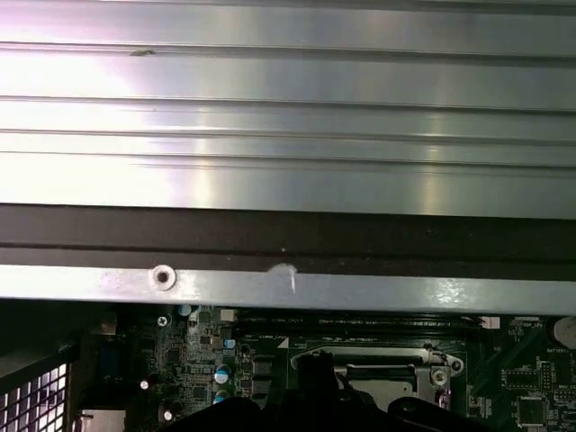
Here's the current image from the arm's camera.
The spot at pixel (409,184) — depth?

roughly 0.243 meters

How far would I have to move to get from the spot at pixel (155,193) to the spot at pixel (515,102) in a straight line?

roughly 0.253 meters

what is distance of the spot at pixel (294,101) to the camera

roughly 0.245 meters

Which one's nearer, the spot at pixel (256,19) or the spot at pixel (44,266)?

the spot at pixel (44,266)

